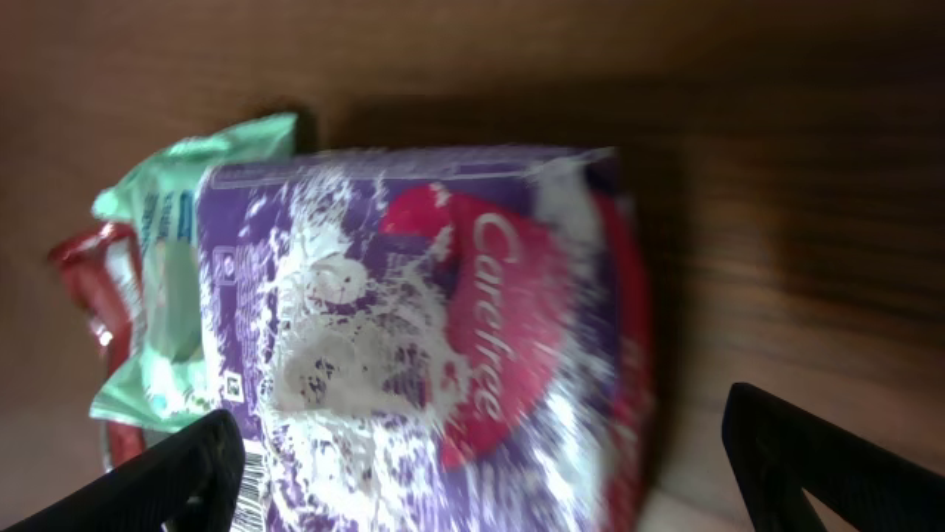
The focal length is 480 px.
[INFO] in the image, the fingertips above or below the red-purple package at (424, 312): Below.
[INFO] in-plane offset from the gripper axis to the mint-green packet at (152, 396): Left: 4.6 inches; down: 1.8 inches.
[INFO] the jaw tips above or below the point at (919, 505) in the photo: Above.
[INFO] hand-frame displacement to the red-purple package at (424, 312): Left: 0.3 inches; up: 0.8 inches; forward: 0.5 inches.
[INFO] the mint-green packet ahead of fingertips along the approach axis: 2.6 inches.
